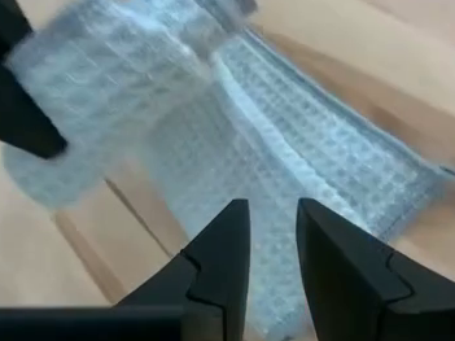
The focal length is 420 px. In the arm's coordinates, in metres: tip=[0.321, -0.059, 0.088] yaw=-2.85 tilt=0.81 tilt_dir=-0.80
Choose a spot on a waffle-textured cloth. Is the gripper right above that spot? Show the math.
Waffle-textured cloth: pixel (162, 87)
Going straight down, the gripper lands at: (357, 257)
Error right in the image ≈ -0.028 m
Error up in the image ≈ 0.038 m
Image right, in the arm's axes = (cos(yaw), sin(yaw)) = (cos(-2.85), sin(-2.85)) = (-0.958, -0.287)
Image up, in the arm's axes = (-sin(yaw), cos(yaw)) = (0.287, -0.958)
Move = error right × image right + error up × image up = -0.028 × (-0.958, -0.287) + 0.038 × (0.287, -0.958) = (0.038, -0.028) m
Goal = tip + move = (0.321, -0.059) + (0.038, -0.028) = (0.359, -0.087) m
Distance to move = √(0.038² + (-0.028)²) = 0.047 m
Lined up (within 0.02 m)? 0.047 ≥ 0.02, so no
